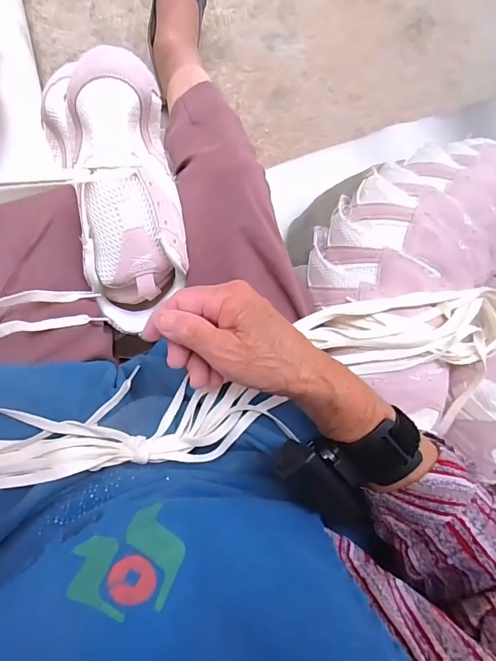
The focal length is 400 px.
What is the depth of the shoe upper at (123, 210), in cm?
34.3
